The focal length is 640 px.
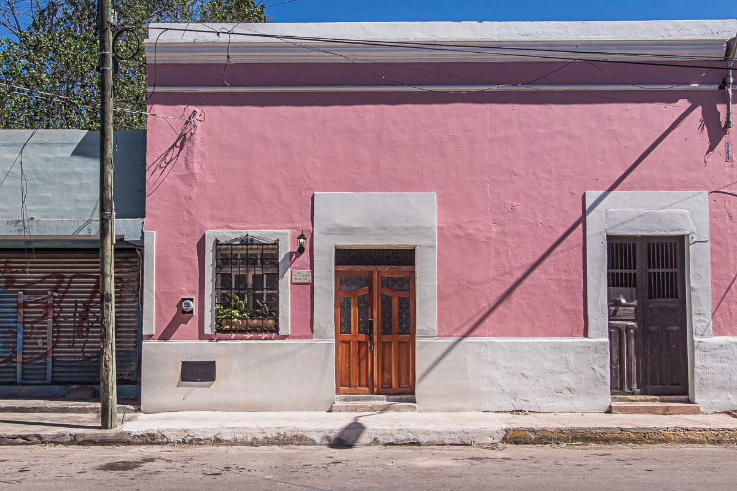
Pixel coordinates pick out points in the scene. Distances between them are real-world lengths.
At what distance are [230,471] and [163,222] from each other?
14.4 feet

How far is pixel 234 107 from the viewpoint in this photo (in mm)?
10000

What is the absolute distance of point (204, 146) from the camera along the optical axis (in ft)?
32.7

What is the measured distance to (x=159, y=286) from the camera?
9.77 metres

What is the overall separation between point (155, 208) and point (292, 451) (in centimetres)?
433

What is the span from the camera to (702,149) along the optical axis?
9.95 m

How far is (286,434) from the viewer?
27.2ft

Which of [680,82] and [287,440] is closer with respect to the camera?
[287,440]

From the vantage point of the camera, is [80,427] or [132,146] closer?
[80,427]

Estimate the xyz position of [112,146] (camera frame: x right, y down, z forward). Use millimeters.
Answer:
(-3454, -1336, 8609)

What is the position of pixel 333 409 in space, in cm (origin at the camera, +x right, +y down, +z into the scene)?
(-52, 245, 952)

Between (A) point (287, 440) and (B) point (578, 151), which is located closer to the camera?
(A) point (287, 440)

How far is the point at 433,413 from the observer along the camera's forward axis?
31.1 feet

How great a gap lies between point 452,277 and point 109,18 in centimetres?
605

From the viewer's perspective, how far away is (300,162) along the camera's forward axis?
995 cm

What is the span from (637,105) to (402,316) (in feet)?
16.2

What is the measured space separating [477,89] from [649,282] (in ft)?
13.2

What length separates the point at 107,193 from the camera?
28.0 feet

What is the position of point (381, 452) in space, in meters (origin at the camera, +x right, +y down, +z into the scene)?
(0.16, 2.54, 7.87)

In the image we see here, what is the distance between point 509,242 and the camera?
9875mm

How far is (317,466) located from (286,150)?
4.94 metres
